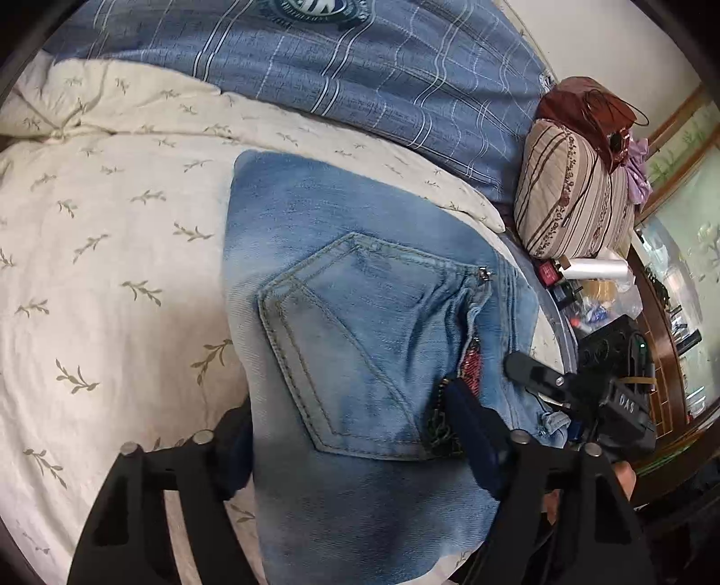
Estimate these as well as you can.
Input: How far into the scene is the point at (296, 465), counting from the camera in cm?
Output: Approx. 8.5 centimetres
Input: Which is closest to the camera between the blue plaid blanket located at (360, 77) and the striped pillow located at (572, 189)?
Output: The blue plaid blanket
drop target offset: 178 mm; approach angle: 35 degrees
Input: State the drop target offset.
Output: The drop target offset is 178 mm.
Input: distance from the blue plaid blanket located at (360, 77) to the striped pillow located at (572, 189) in cm?
Output: Approx. 45.1 centimetres
Input: Tell me how far into the scene the point at (541, 380) sits, measured from the camera. [cm]
Output: Approx. 14.5 centimetres
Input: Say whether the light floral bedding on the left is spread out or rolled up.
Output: It is spread out.
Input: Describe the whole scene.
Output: A piece of faded blue denim lies on a cream bed covering with a leafy print, with dark gripper fingers reaching in from the bottom. Blue plaid fabric runs along the top, and a striped cushion-like item with a reddish-brown bag on it sits at the upper right. Further right are assorted small items, a second black device held by a hand, and a wood-framed mirror or glass surface.
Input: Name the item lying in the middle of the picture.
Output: It is a piece of blue denim clothing with a stitched back pocket.
